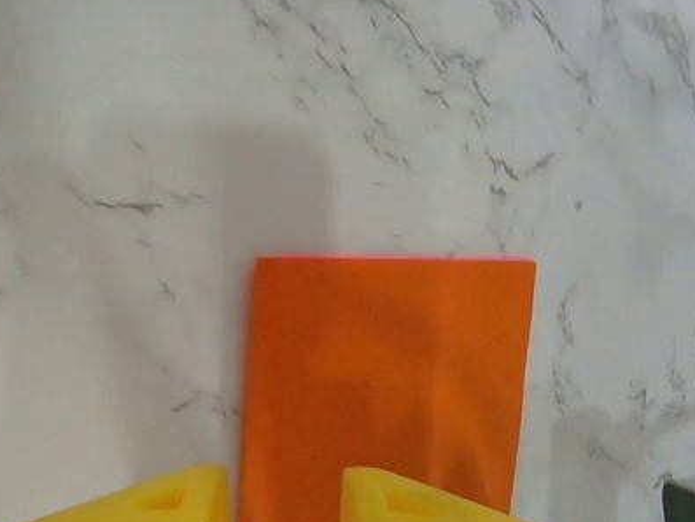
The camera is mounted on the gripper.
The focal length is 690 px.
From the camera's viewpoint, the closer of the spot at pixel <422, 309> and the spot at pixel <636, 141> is the spot at pixel <422, 309>.
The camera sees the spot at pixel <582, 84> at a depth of 21.0 cm.
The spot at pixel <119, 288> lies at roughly 12.0 cm from the camera.
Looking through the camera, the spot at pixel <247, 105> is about 13.4 cm away.
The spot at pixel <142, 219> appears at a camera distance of 12.1 cm.
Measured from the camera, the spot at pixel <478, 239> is 18.5 cm away.
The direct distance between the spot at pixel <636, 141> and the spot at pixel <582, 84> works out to 3.7 cm.
